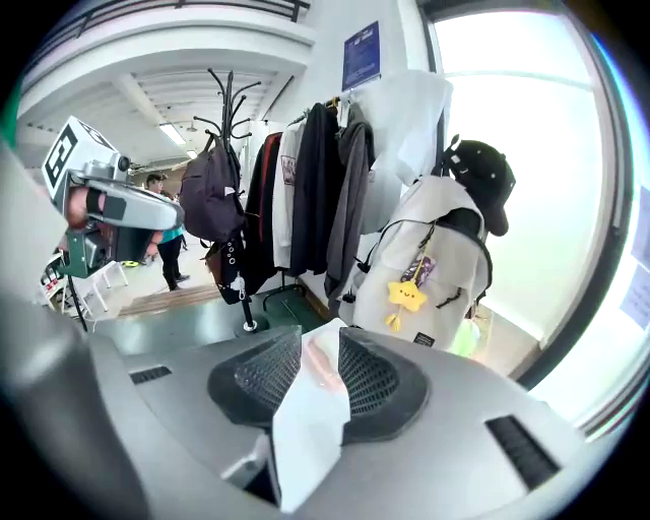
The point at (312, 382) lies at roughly 23 centimetres from the camera.
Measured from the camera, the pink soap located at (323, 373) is 24 centimetres away.
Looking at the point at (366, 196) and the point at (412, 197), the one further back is the point at (366, 196).
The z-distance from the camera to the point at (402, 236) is 34 centimetres.
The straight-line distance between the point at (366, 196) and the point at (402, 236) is 22 centimetres.
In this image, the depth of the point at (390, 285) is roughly 35 centimetres.
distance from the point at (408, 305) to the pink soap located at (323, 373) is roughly 23 centimetres
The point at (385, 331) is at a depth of 34 centimetres.
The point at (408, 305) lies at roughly 31 centimetres from the camera.
